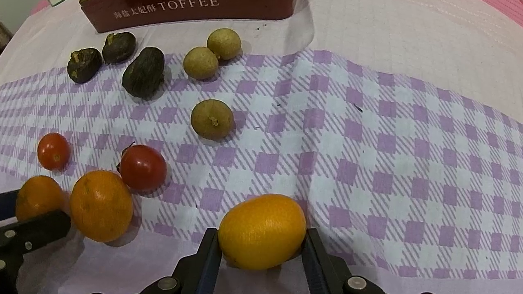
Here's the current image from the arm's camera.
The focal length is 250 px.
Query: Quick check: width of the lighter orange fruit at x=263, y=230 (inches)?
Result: 1.5 in
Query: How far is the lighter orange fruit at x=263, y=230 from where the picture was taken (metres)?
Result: 0.100 m
